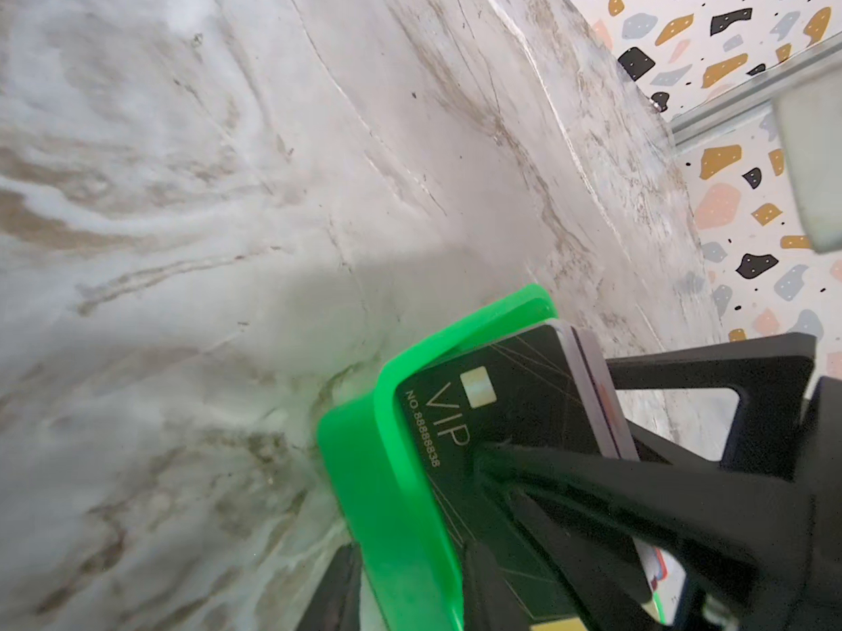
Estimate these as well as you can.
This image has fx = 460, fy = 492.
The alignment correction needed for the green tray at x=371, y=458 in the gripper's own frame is 1.0 cm left and 0.5 cm up.
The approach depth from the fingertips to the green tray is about 2.5 cm.
